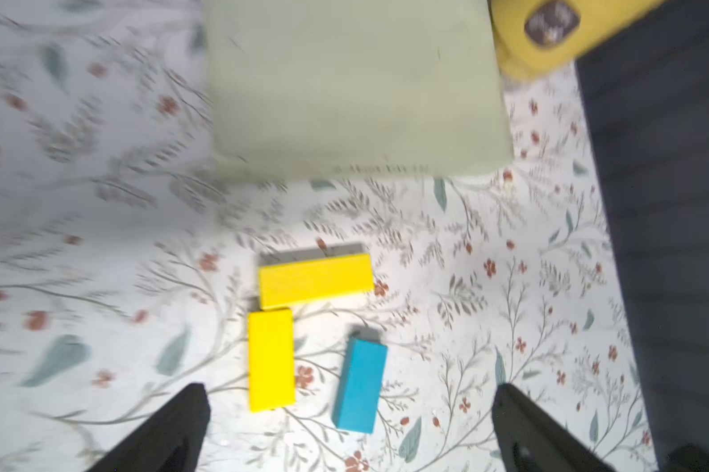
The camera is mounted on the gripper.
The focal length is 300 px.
camera-to-blue block at (353, 416) distance (inches): 8.7
pre-approach fingertip alignment for the blue block at (353, 416) (inches): 0.1 right, 5.0 down
